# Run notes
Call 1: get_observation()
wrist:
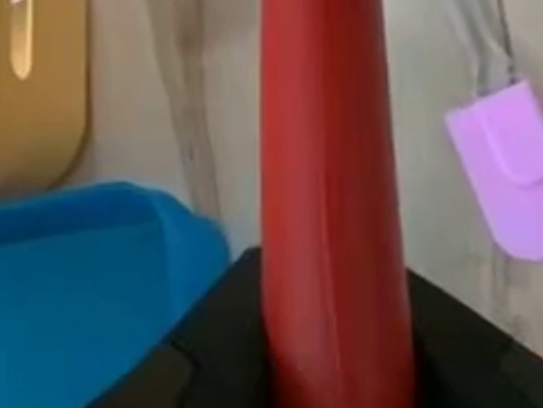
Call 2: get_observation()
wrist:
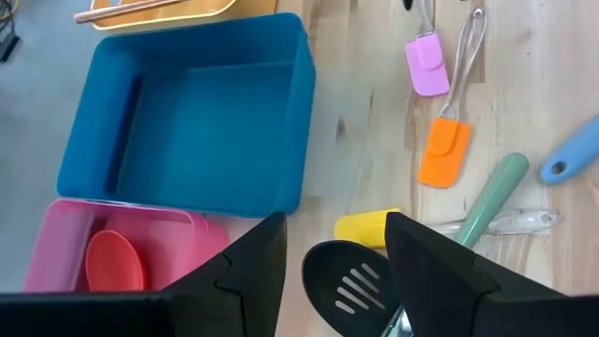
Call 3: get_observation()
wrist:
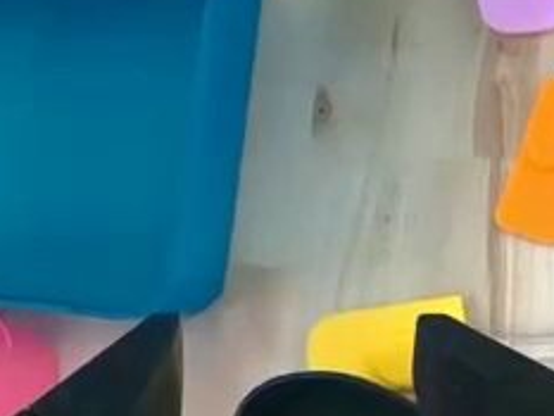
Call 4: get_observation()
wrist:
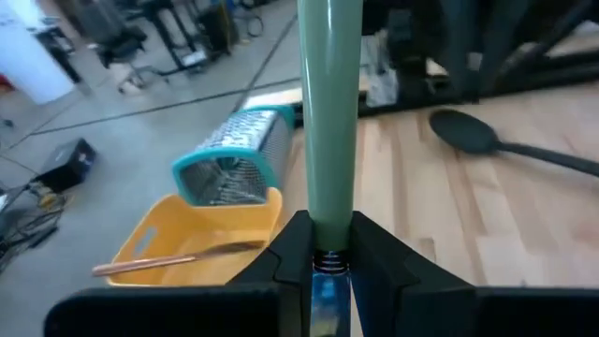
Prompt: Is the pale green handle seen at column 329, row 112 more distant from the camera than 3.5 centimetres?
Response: yes

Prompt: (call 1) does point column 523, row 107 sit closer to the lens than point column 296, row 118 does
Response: no

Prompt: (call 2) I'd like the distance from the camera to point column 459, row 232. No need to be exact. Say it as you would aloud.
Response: twenty-six centimetres

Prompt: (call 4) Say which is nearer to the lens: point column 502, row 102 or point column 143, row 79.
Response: point column 502, row 102

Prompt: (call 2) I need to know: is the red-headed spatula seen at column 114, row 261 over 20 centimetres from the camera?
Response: yes

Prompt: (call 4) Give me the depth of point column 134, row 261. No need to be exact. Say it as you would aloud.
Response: thirty-six centimetres

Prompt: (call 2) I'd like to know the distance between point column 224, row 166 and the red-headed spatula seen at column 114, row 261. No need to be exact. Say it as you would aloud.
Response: sixteen centimetres

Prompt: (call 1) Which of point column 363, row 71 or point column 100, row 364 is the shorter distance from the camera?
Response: point column 363, row 71

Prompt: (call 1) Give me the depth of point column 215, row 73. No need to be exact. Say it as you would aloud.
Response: thirty centimetres

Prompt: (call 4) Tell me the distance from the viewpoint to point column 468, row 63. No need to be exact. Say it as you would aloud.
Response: fourteen centimetres

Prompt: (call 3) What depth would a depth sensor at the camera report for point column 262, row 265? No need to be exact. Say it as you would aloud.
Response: thirty-one centimetres

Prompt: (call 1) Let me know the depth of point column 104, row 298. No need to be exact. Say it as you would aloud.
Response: thirty-one centimetres

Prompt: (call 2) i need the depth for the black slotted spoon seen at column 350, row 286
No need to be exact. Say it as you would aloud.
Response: twenty-six centimetres

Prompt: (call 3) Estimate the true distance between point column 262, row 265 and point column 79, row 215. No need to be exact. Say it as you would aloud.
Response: nine centimetres

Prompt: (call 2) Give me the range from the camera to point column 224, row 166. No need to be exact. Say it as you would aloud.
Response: thirty-five centimetres

